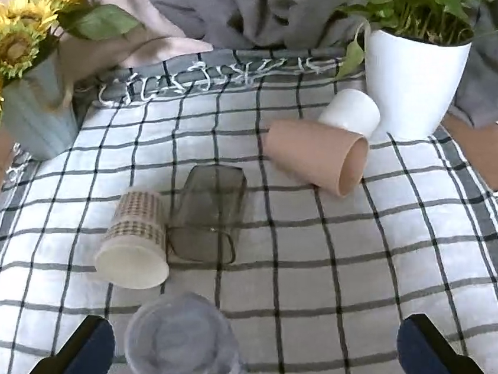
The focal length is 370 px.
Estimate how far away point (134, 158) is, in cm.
49.3
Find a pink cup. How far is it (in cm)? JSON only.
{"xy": [318, 158], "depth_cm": 38.1}
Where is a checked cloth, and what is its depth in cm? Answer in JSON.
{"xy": [339, 283], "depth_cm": 34.7}
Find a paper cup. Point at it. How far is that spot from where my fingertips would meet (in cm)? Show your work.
Where the fingertips would meet: at (257, 316), depth ~ 12.9 cm
Paper cup: at (135, 241), depth ~ 32.0 cm
Ahead = object depth - fingertip depth = 32.0 - 12.9 = 19.1 cm
Right of the fingertips ~ -11.0 cm
Down from the fingertips ~ -1.3 cm
Total distance = sqrt(ahead**2 + right**2 + down**2) = sqrt(19.1**2 + (-11.0)**2 + (-1.3)**2) = 22.1 cm
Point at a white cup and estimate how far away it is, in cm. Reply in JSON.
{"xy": [348, 111], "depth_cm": 42.2}
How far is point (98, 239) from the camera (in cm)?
40.8
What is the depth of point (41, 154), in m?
0.508
